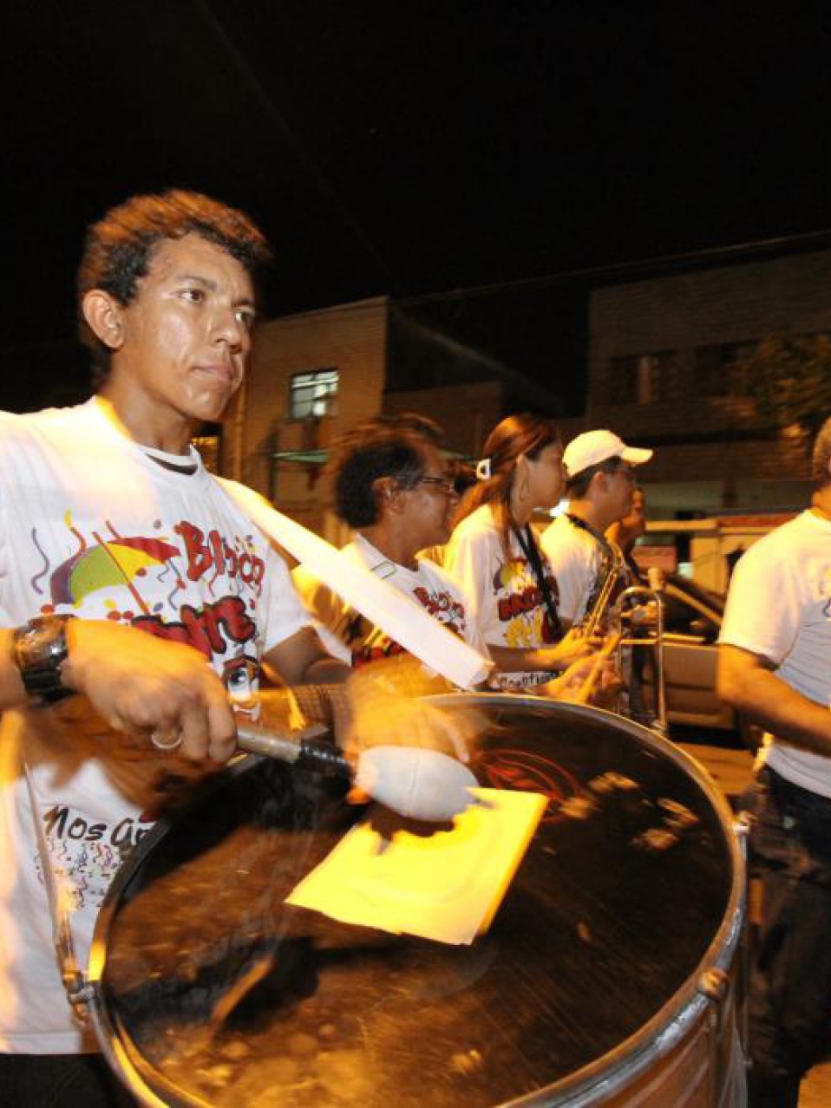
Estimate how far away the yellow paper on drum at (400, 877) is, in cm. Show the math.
Edge pixels: (285, 902), (547, 799)
Actual span ≈ 38.1 cm
Span in pixels = √((547 − 285)² + (902 − 799)²) = 282 px
Focal length ≈ 940 px
Distance from the camera = focal length × actual span / span in pixels = 940 × 38.1 / 282 = 127.0 cm
